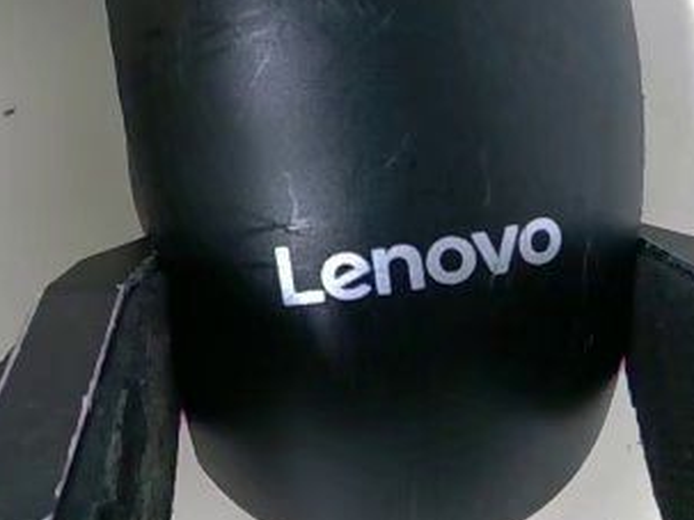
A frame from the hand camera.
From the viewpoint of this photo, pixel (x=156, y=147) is 8.6 cm away.
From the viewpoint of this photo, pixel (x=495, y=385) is 8.3 cm away.
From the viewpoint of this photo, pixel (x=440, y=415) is 8.2 cm away.
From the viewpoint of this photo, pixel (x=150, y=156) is 8.7 cm away.
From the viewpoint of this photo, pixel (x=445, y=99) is 8.0 cm away.
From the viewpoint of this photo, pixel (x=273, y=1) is 8.1 cm away.
